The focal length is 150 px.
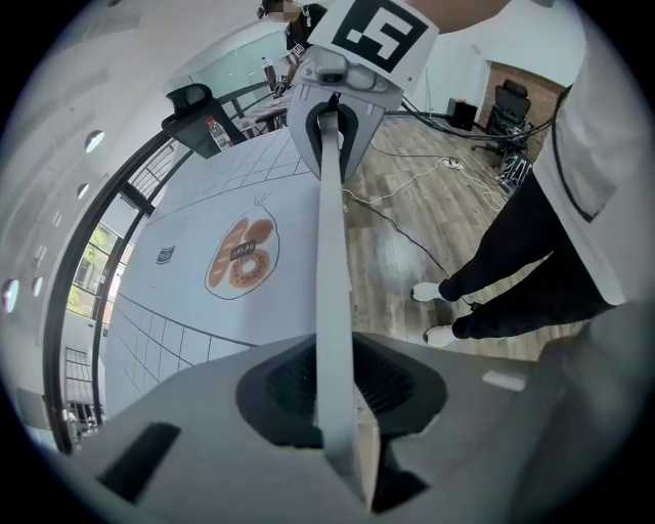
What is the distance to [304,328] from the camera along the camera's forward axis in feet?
0.52

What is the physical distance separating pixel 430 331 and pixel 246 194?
1001 mm

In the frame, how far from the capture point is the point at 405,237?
104.1cm

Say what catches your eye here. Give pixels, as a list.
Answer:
- chair (509, 103)

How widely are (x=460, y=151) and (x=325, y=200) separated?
2.56 m

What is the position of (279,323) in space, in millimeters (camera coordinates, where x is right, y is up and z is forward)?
(-59, -72, 163)

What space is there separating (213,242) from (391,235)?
105.6cm

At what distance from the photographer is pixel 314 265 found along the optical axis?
191mm

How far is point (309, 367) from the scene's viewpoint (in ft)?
0.27

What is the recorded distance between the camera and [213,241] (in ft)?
0.81

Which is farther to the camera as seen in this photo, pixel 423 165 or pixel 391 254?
pixel 423 165

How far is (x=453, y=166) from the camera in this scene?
1.29m

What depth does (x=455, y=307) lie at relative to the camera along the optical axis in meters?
0.78

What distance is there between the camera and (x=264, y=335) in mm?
159

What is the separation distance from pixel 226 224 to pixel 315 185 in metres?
0.18

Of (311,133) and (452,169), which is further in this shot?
(452,169)

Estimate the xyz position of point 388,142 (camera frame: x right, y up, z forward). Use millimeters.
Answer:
(736, 1546, 1686)
